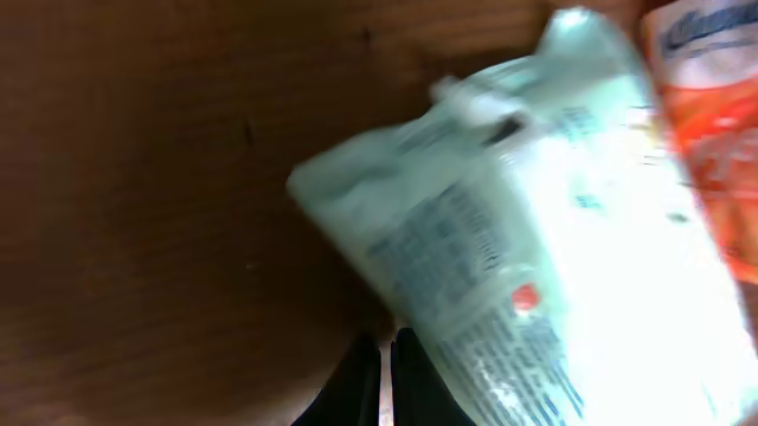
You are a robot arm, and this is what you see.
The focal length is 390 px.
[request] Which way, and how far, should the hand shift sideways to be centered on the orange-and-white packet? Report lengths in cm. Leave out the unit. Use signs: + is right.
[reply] +7.9
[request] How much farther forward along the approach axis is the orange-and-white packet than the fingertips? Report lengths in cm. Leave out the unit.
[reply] 3.3
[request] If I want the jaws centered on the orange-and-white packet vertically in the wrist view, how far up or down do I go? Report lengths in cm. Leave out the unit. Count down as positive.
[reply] -7.1
